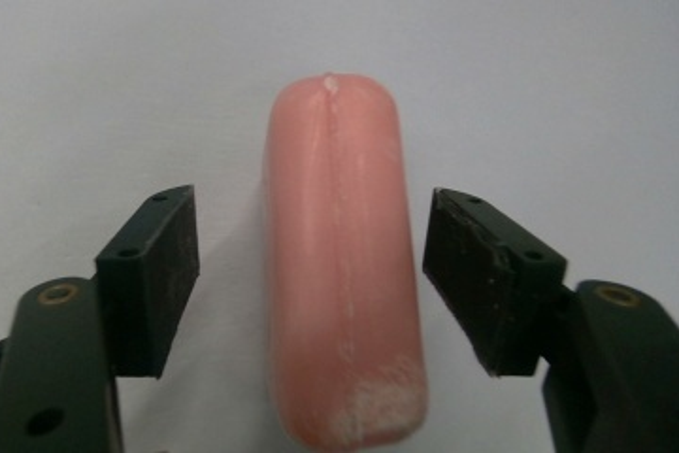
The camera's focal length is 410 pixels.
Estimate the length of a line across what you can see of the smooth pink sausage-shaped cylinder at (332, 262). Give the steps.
Real size: about 2.8 cm
Endpoints: (269, 265), (411, 260)
Apparent size = sqrt((411 - 269)^2 + (265 - 260)^2) = 142 px
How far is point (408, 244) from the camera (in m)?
0.08
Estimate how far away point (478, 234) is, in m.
0.08
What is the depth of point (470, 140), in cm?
14.7
